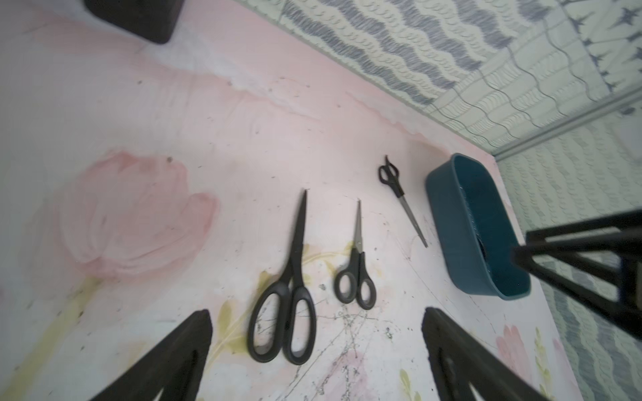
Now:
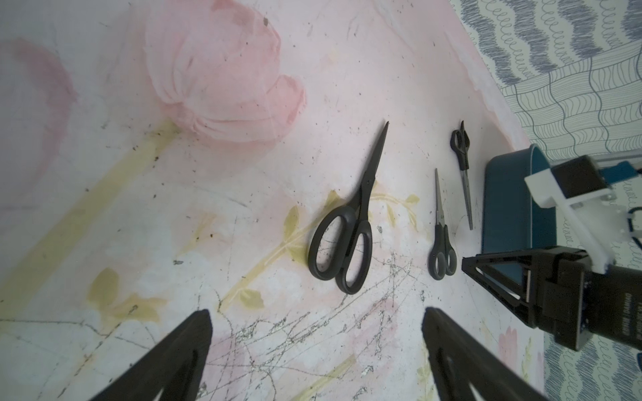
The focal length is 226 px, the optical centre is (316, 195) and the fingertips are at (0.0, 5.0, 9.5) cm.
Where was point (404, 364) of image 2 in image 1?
out of view
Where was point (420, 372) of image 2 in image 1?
out of view
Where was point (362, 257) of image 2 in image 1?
[309, 321]
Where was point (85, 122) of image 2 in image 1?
[11, 309]
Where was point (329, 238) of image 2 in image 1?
[269, 316]
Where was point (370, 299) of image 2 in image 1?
[328, 359]
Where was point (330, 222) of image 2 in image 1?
[264, 302]
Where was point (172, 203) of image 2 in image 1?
[100, 348]
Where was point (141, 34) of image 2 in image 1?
[56, 219]
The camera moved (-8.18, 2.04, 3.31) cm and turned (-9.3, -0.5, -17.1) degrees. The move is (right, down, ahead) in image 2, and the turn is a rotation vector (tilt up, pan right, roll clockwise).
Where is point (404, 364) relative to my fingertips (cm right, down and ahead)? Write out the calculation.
Same point in image 1: out of view, so can't triangulate
Depth by eye ≈ 25.0 cm
Right of the camera ≈ 9.8 cm
Down from the camera ≈ 17.7 cm
Offset = (right, down, depth) - fingertips = (9.8, 17.7, 25.0) - (0.0, 5.0, 9.5) = (9.8, 12.7, 15.5) cm
Between the fingers? no
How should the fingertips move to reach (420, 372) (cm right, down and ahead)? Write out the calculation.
Same point in image 1: out of view, so can't triangulate
Depth by eye ≈ 26.6 cm
Right of the camera ≈ 12.3 cm
Down from the camera ≈ 19.6 cm
Offset = (right, down, depth) - fingertips = (12.3, 19.6, 26.6) - (0.0, 5.0, 9.5) = (12.3, 14.6, 17.1) cm
Between the fingers? no
